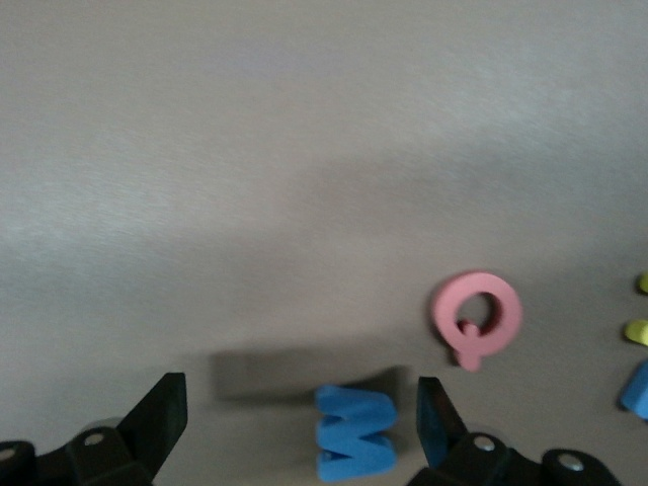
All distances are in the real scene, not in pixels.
How much is the distance from point <497, 196> to point <376, 17>?

Roughly 81 mm

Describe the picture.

A black two-fingered gripper is over a plain grey surface with a blue zigzag letter between its fingers, a pink letter Q nearby, and parts of yellow and blue pieces at the right edge.

Checking: how far is point <598, 182> from my camera right now?

Roughly 150 mm

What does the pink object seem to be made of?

Foam or plastic

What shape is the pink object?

It is a round ring with a short tail, like a letter Q.

Work out how far point <158, 342> is from the camera's viewpoint.

Roughly 158 mm

Depth to the blue letter near <353, 433>, please.

Roughly 155 mm

